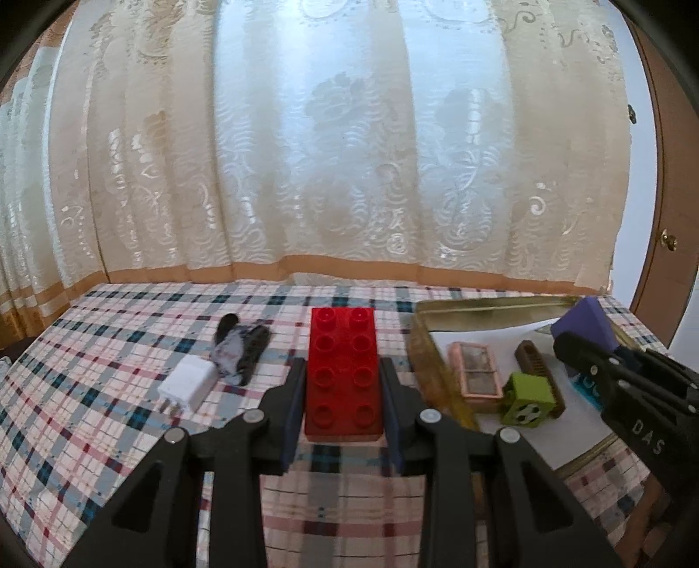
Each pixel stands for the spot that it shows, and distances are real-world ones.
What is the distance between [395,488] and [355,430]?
0.308 ft

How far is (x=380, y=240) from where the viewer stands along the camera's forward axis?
0.368m

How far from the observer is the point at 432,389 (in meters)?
0.194

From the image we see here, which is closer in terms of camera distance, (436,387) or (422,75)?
(436,387)

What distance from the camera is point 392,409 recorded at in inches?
3.27

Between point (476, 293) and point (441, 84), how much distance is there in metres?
0.312

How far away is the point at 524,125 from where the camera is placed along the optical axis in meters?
0.264

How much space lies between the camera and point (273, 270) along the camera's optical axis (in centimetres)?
39.1

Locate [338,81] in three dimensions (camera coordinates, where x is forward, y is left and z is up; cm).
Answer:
(26.0, 0.4, 28.0)

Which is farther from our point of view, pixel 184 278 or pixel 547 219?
pixel 184 278

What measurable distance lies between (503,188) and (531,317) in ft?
0.595

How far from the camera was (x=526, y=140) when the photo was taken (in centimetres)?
27.5

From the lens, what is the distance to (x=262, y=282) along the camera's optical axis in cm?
39.8

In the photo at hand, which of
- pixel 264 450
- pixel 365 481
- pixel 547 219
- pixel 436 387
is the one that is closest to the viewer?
pixel 264 450

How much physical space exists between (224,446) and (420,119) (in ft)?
1.244

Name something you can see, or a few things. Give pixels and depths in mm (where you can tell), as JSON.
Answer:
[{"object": "gold tin tray", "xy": [426, 355], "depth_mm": 209}, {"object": "pink palette", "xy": [478, 371], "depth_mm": 203}, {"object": "white charger", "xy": [187, 379], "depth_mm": 191}, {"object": "purple block", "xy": [585, 325]}, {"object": "dark sock", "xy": [240, 350], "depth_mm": 223}, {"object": "red studded building brick", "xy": [343, 371], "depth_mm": 108}]

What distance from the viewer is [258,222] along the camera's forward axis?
348 millimetres

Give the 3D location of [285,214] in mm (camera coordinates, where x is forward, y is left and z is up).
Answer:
(370, 82, 122)
